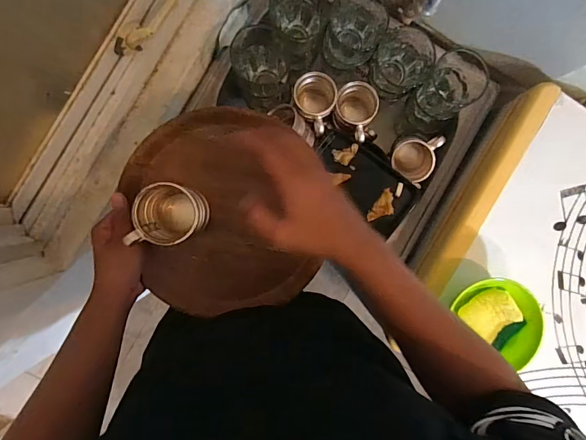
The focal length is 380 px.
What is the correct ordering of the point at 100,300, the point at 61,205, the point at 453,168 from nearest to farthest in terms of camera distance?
the point at 100,300
the point at 61,205
the point at 453,168

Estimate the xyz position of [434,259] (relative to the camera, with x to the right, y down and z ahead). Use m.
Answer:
(0.242, 0.067, 0.623)

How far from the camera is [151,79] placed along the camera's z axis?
63.2 cm

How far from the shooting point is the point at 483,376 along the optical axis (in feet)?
1.182

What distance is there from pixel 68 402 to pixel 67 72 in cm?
41.3

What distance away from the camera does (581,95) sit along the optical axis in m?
0.631

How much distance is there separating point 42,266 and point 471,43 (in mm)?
799

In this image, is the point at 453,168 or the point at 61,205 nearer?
the point at 61,205

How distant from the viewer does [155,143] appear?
0.535 meters

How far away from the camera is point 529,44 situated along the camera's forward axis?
59.4 cm

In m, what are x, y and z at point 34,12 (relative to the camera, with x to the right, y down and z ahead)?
(-0.293, -0.238, 0.459)

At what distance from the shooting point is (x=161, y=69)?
63.5cm

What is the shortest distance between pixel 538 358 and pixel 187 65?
781 mm

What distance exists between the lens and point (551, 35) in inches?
21.97

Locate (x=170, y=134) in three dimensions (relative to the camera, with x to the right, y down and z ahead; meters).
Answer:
(-0.167, -0.118, 0.536)

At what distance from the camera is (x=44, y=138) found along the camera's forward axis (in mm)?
550

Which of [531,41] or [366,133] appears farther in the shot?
[366,133]

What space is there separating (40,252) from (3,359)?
0.167 meters

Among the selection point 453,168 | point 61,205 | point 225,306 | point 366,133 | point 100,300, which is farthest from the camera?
point 366,133

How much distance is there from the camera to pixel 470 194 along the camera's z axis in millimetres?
630

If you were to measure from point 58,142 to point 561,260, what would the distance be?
2.662ft

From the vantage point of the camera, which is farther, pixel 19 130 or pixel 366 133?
pixel 366 133

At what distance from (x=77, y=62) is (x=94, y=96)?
0.059 m
